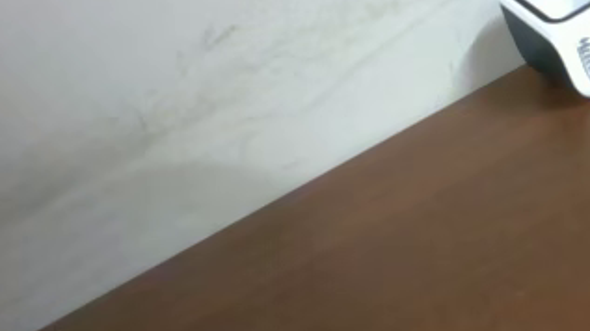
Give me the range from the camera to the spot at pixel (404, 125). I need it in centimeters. The camera is 63.3 centimeters from the spot at pixel (404, 125).
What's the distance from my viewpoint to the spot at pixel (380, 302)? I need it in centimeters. About 40.6 centimeters from the camera.
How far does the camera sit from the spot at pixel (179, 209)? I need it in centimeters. It's 66.0 centimeters away.
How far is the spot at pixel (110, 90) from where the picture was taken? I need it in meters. That's 0.613 meters.
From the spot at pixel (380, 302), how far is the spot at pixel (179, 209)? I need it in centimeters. Around 31.5 centimeters, point to point.
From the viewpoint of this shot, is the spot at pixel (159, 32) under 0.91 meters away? yes
